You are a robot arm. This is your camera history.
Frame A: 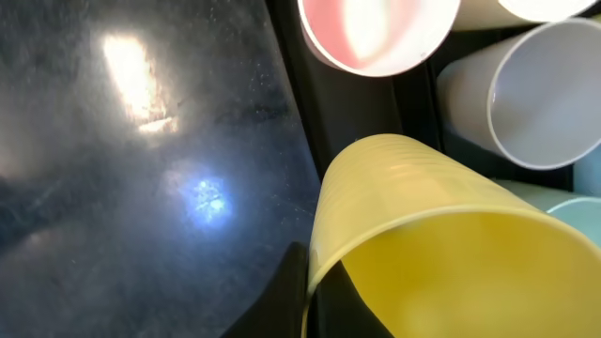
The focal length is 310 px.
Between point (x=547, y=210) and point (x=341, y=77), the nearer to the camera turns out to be point (x=547, y=210).
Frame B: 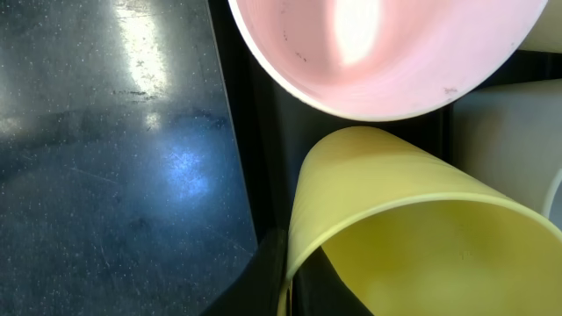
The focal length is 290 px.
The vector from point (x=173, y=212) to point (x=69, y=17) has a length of 5 inches.
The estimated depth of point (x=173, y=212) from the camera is 7 inches.
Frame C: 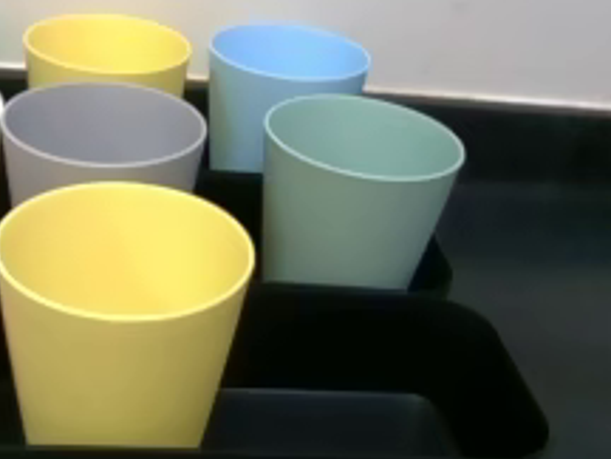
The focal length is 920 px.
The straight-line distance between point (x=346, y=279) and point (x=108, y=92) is 5 inches.
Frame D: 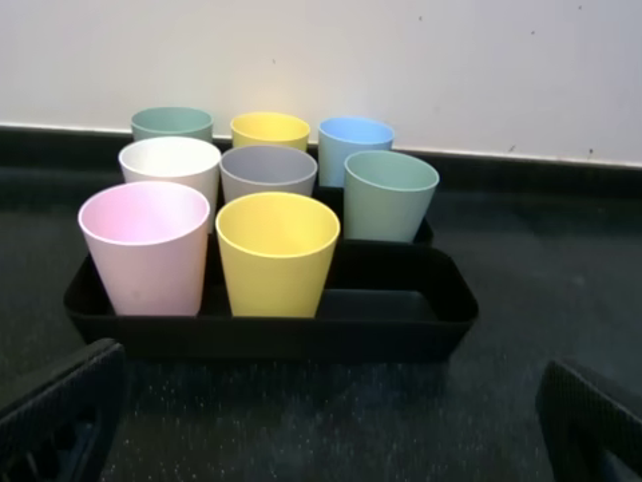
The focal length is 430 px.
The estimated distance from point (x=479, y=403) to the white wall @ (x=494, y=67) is 14 inches.
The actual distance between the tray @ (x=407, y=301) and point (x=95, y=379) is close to 11 inches.
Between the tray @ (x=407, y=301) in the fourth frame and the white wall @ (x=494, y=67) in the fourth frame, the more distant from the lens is the white wall.
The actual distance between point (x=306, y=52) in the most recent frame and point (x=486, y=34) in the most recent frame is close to 7 inches.
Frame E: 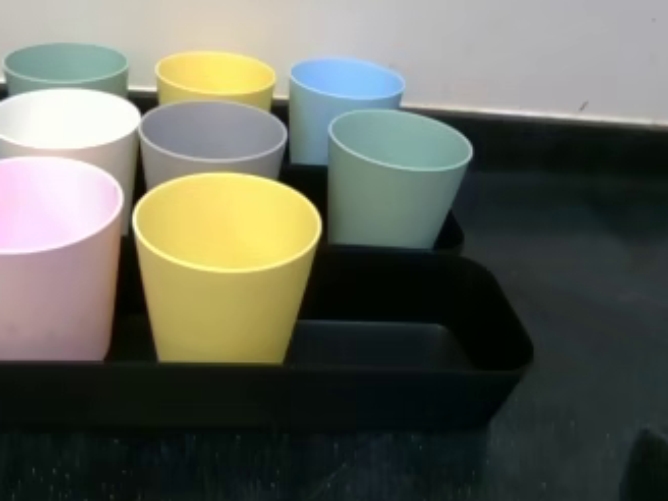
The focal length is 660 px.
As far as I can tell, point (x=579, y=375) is 14 inches from the camera.
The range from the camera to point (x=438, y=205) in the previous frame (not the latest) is 20 inches.
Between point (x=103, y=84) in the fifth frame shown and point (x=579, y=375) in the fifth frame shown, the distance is 12 inches.
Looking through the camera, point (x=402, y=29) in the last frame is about 19 inches away.
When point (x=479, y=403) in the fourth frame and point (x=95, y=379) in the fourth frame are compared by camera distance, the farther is point (x=479, y=403) in the fourth frame.
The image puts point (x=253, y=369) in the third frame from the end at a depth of 14 inches.
